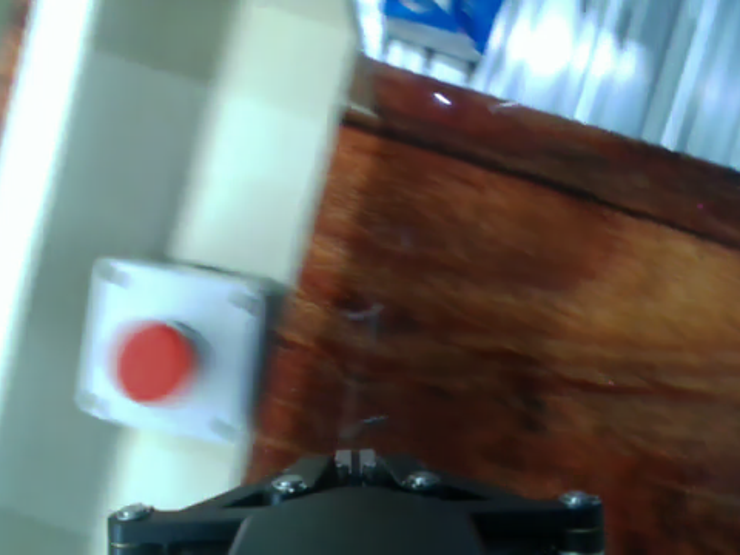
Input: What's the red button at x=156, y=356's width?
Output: 3.2 centimeters
